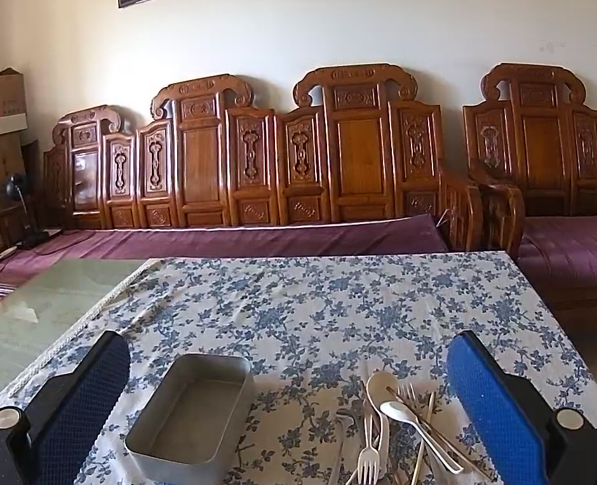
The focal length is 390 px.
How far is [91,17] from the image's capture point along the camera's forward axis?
1632 millimetres

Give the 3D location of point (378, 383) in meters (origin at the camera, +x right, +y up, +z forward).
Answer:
(0.112, -0.198, 0.516)

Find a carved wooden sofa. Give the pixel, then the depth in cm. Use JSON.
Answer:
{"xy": [266, 174], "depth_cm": 165.9}

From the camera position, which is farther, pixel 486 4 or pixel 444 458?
pixel 486 4

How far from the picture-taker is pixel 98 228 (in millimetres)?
1871

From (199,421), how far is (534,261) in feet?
3.266

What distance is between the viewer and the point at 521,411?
71mm

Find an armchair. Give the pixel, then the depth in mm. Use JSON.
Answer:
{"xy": [570, 206], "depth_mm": 1390}

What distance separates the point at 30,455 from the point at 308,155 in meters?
1.611

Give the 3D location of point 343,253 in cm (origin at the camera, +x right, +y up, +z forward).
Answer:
(14.7, -3.7, 128.1)

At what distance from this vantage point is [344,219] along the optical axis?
161.9 centimetres

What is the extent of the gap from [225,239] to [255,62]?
795mm

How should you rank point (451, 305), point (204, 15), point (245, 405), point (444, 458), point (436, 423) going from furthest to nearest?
point (204, 15) → point (451, 305) → point (245, 405) → point (436, 423) → point (444, 458)

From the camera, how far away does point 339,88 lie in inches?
60.93

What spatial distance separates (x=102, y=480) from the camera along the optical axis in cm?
38.7

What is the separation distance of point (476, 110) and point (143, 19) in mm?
1617

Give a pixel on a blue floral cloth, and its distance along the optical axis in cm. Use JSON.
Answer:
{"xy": [342, 308], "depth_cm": 76.3}

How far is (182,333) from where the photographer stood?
28.33 inches

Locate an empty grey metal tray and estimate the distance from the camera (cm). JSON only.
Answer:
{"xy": [190, 419], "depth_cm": 50.1}

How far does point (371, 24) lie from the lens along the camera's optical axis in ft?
4.778
